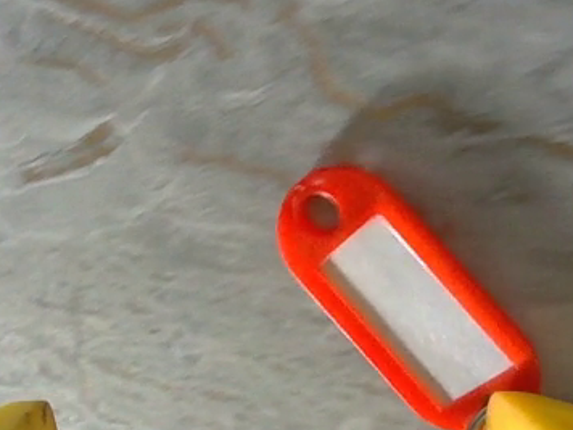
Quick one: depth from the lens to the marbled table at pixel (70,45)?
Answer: 110 millimeters
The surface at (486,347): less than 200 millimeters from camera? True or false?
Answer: True
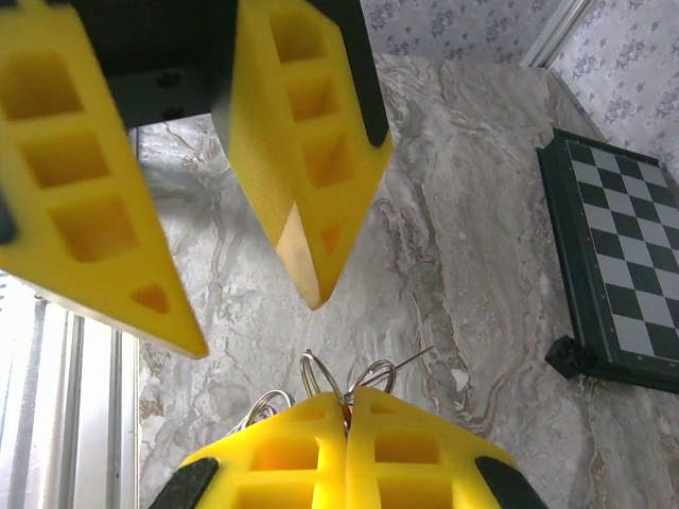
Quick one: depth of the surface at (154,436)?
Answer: 323 millimeters
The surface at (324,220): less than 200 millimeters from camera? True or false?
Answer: True
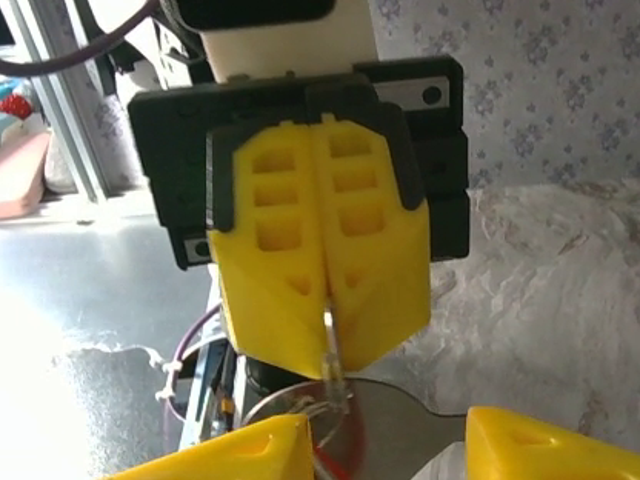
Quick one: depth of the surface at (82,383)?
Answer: 568 millimeters
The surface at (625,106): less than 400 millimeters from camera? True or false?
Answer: False
